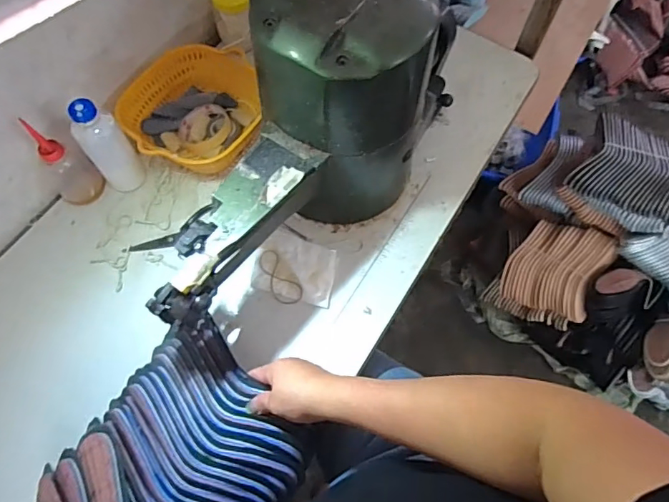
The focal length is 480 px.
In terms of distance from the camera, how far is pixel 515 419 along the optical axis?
1.189 feet

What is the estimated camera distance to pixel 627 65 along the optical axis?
1.675 meters

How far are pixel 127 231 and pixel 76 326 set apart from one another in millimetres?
148

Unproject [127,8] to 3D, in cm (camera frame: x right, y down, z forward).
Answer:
(-31.9, -37.3, 72.3)

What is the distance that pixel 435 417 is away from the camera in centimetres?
41.0

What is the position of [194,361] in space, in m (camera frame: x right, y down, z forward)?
(-0.174, 0.137, 0.620)

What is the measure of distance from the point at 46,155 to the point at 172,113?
213mm

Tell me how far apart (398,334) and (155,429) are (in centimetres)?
91.6

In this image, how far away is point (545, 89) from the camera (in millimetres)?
1171

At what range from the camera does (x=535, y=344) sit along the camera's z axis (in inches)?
54.91

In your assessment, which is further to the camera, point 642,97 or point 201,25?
point 642,97

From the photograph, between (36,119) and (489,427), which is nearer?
(489,427)

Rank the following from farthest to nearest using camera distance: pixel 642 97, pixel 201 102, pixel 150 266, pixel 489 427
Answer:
pixel 642 97
pixel 201 102
pixel 150 266
pixel 489 427

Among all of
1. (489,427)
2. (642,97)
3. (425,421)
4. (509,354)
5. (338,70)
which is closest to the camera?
(489,427)

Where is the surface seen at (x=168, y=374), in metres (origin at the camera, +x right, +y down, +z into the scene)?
(-0.205, 0.151, 0.614)

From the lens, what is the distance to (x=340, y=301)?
2.286 feet

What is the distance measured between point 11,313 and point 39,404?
5.40 inches

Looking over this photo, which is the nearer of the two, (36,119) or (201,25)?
(36,119)

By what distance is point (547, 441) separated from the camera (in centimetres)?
33.8

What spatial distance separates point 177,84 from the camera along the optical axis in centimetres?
80.5

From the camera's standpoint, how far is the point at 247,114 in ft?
2.600

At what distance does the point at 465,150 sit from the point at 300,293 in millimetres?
361

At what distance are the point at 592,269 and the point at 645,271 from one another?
0.392 ft
